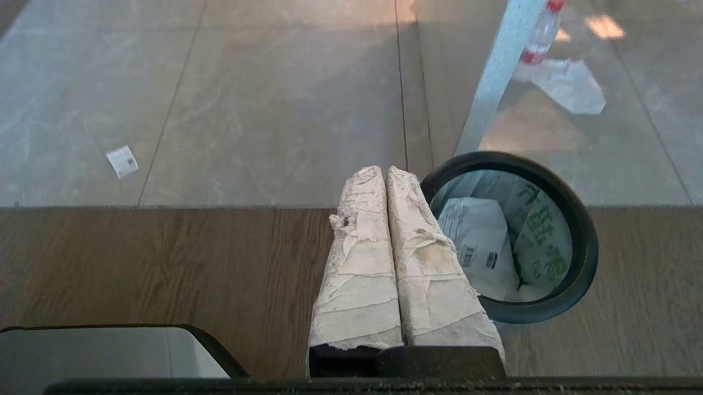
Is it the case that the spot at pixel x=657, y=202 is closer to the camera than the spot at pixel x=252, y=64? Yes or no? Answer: yes
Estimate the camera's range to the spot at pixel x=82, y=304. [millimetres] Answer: 710mm
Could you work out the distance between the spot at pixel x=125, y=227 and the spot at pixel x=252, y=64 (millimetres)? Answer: 563mm
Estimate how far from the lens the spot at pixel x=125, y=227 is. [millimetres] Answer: 787mm
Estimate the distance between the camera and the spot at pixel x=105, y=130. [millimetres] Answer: 922mm
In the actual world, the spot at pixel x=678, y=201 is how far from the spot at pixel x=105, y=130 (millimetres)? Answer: 1434mm
